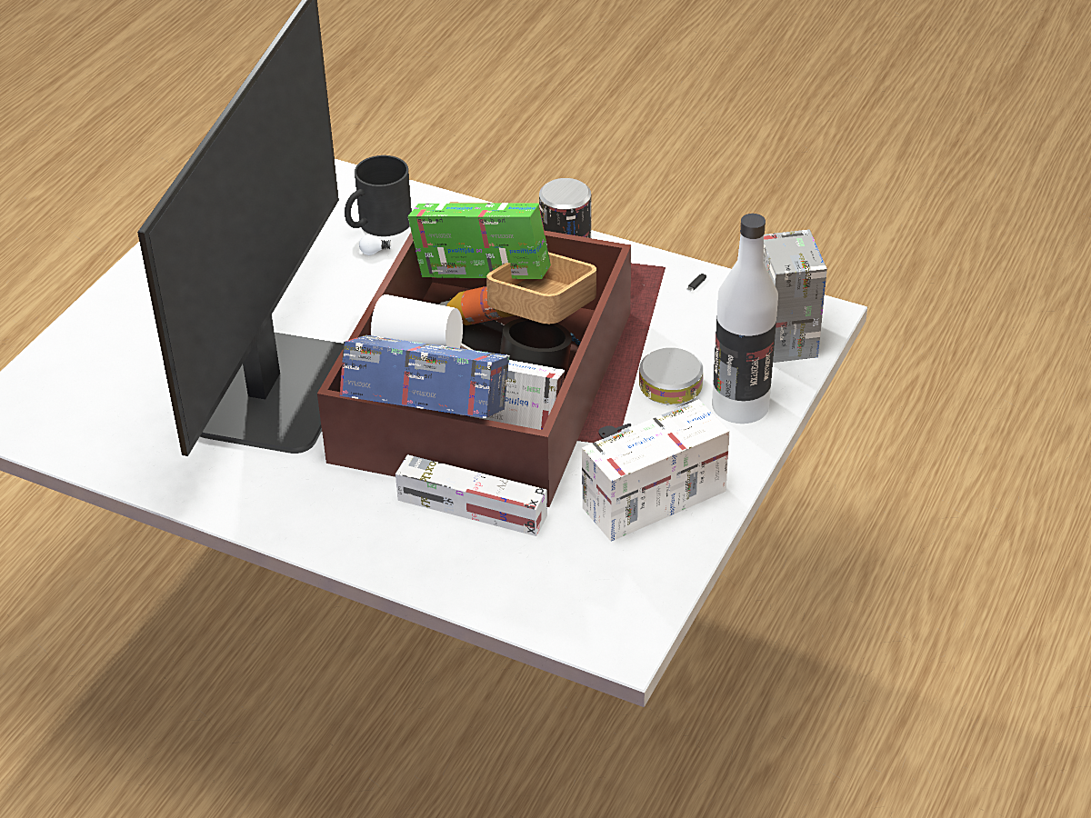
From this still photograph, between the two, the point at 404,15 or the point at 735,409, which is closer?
the point at 735,409

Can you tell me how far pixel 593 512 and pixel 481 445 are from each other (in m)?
0.16

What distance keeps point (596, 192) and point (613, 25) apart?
67.1 centimetres

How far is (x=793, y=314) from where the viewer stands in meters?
2.53

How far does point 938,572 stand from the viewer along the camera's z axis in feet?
10.32

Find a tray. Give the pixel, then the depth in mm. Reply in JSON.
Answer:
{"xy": [545, 293], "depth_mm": 2550}

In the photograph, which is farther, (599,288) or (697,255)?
(697,255)

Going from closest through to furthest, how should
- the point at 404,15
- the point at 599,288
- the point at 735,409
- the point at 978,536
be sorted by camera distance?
the point at 735,409 → the point at 599,288 → the point at 978,536 → the point at 404,15

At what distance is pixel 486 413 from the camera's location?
231.1 cm

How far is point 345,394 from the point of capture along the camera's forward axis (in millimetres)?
2362

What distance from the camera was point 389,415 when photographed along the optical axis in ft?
7.73

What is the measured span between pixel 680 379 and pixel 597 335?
0.415ft

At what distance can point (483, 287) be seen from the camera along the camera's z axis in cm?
258.7

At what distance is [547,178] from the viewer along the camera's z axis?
4.01 m

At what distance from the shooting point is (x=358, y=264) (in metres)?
2.76

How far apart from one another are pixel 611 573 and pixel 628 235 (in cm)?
165.3

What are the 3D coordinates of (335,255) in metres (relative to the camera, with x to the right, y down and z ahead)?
(-0.308, -0.224, 2.777)

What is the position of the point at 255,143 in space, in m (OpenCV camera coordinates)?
(-0.354, -0.324, 2.319)
